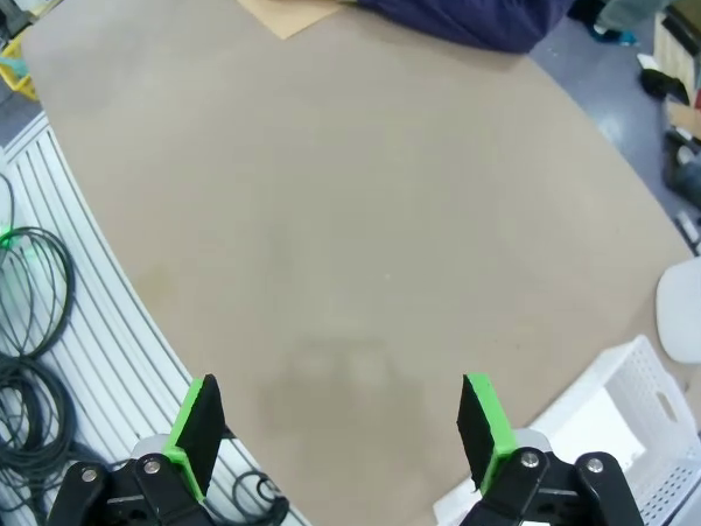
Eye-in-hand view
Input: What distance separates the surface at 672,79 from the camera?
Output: 1451 mm
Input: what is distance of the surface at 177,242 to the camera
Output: 448 mm
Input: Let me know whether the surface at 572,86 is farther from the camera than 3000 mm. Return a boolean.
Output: false
